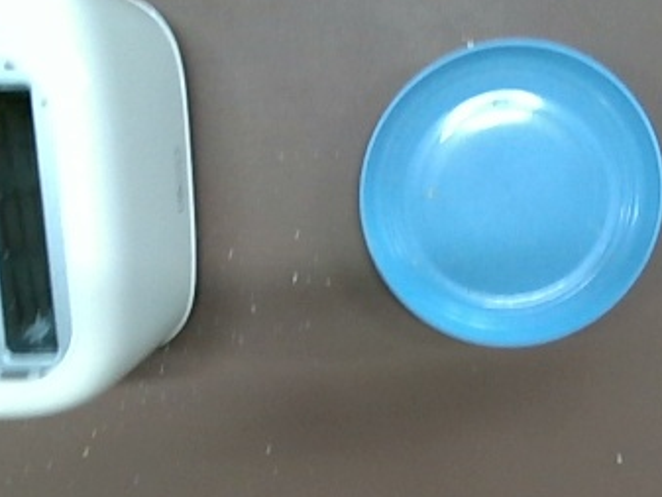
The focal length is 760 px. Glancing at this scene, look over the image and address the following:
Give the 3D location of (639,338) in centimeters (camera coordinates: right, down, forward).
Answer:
(21.9, 6.4, 52.0)

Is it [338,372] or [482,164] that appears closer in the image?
[482,164]

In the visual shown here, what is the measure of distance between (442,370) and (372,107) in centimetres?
18.8

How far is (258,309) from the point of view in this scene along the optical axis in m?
0.53

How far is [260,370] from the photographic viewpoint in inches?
21.28

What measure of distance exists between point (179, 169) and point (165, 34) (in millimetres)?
84

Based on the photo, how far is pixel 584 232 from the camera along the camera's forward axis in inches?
19.81

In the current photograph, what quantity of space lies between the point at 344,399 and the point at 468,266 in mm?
130

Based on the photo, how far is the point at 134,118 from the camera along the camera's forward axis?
1.326ft

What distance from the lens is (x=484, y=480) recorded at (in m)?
0.54

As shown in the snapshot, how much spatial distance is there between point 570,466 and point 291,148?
0.30 m

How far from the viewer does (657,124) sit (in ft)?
1.63

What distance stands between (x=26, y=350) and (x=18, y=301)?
25 millimetres

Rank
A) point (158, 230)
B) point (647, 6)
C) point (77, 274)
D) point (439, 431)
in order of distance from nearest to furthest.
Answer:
point (77, 274) → point (158, 230) → point (647, 6) → point (439, 431)

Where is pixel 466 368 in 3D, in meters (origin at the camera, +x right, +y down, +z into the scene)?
(0.096, 0.085, 0.531)

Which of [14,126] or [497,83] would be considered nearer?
[14,126]

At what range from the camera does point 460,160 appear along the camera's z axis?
0.50 m

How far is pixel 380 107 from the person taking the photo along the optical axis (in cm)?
50.8

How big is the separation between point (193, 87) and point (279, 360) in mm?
194

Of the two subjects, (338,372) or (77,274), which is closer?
(77,274)

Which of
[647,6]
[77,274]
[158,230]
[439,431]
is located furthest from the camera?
[439,431]

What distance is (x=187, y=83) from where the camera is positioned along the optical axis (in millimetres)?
514

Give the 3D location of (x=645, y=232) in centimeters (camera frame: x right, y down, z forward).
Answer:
(20.7, -1.1, 48.5)
